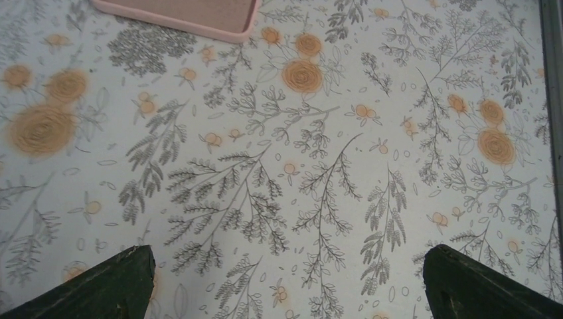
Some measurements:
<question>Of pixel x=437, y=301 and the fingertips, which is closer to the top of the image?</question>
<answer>the fingertips</answer>
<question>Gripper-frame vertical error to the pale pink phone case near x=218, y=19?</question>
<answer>up by 77 millimeters</answer>
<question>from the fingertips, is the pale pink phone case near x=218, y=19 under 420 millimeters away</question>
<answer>yes</answer>
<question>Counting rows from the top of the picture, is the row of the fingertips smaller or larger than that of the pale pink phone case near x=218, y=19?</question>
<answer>larger</answer>
